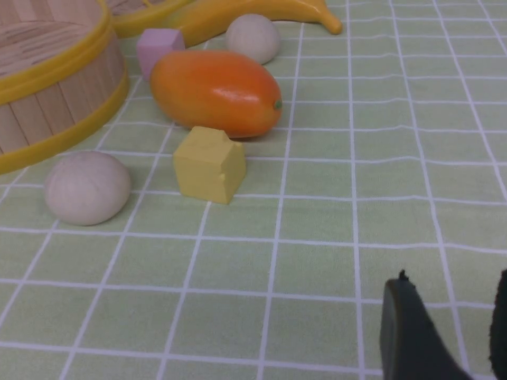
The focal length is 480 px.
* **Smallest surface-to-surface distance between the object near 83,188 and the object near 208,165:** 0.03 meters
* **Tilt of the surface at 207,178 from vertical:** 1°
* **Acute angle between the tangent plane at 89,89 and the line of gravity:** 3°
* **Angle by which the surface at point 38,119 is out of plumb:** 0°
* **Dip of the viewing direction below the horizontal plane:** 42°
